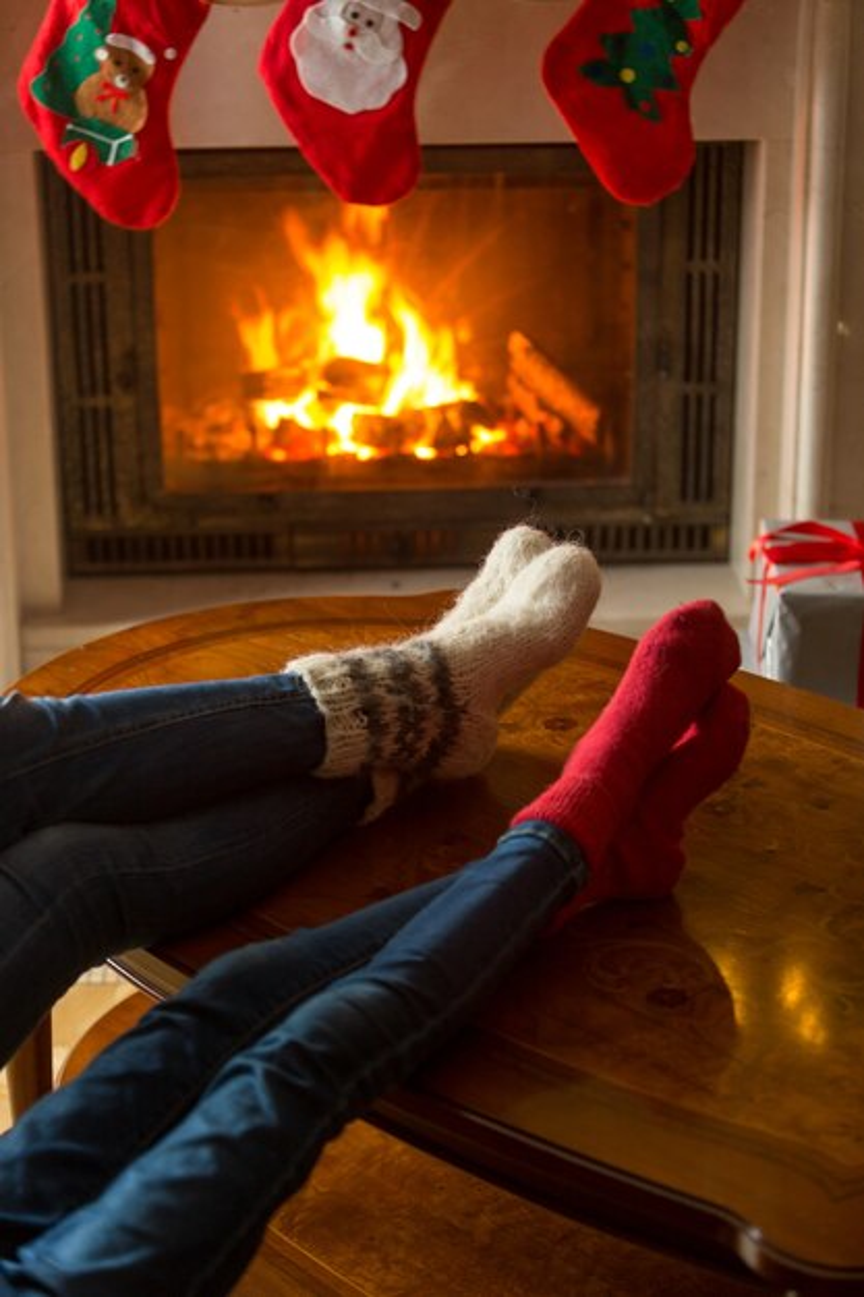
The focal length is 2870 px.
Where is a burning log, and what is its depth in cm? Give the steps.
Location: (423, 429)
Edge pixels: (355, 436), (490, 419)
Size in pixels = √((490 - 355)² + (436 - 419)²) = 136 px
Real size ≈ 16.2 cm
Depth = focal length × real size / size in pixels = 2870 × 16.2 / 136 = 341.9 cm
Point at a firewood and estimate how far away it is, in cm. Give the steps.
Location: (554, 388)
Edge pixels: (508, 338), (595, 444)
Size in pixels = √((595 - 508)² + (444 - 338)²) = 137 px
Real size ≈ 16.4 cm
Depth = focal length × real size / size in pixels = 2870 × 16.4 / 137 = 343.6 cm
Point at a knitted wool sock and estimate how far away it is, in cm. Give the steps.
Location: (450, 678)
Edge pixels: (318, 769), (599, 583)
Size in pixels = √((599 - 318)² + (769 - 583)²) = 337 px
Real size ≈ 27.4 cm
Depth = focal length × real size / size in pixels = 2870 × 27.4 / 337 = 233.3 cm
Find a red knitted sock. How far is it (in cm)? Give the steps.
Location: (639, 726)
Edge pixels: (566, 831), (720, 608)
Size in pixels = √((720 - 566)² + (831 - 608)²) = 271 px
Real size ≈ 21.1 cm
Depth = focal length × real size / size in pixels = 2870 × 21.1 / 271 = 223.5 cm
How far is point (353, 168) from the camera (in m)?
3.06
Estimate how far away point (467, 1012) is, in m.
2.06
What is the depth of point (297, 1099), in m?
1.98
